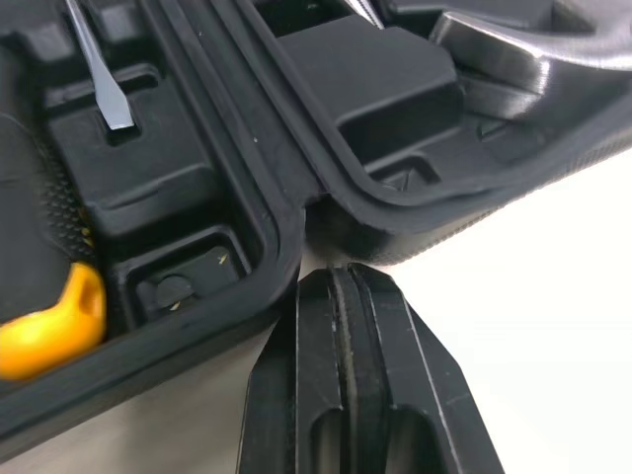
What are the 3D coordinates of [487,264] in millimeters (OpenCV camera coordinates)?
(49, 8, 109)

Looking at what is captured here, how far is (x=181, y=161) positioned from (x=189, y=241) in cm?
2.0

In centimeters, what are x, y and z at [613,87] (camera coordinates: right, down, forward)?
(8.1, -4.0, 10.2)

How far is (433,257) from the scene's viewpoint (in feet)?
0.36

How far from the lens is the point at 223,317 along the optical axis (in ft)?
0.23

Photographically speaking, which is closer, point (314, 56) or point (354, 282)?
point (354, 282)

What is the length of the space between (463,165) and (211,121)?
6.7cm

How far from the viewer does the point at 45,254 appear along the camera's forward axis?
75 millimetres

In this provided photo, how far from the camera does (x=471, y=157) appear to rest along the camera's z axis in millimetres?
107

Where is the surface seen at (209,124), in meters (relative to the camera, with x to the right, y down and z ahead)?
(-0.025, -0.027, 0.092)

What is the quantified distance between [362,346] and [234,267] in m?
0.04

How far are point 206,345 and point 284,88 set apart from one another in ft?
0.21

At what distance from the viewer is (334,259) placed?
105 millimetres

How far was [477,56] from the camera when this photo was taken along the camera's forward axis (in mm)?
109

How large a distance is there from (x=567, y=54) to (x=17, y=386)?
0.478 feet

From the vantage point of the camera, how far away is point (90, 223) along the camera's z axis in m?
0.09

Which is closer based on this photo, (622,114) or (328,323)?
(328,323)

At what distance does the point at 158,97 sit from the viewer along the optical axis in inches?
4.04

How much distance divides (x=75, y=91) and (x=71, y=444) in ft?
0.30

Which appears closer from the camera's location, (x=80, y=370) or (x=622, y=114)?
(x=80, y=370)

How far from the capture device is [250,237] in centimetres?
8.4
